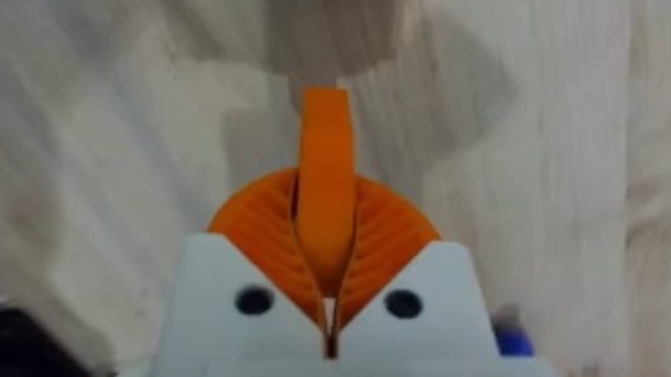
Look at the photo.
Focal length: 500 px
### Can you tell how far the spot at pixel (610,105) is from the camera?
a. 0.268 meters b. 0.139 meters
a

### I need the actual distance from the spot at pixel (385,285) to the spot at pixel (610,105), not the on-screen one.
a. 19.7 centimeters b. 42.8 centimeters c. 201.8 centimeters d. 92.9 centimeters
a

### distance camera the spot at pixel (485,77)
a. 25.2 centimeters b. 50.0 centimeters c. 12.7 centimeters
a

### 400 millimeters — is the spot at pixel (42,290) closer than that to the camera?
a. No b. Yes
b

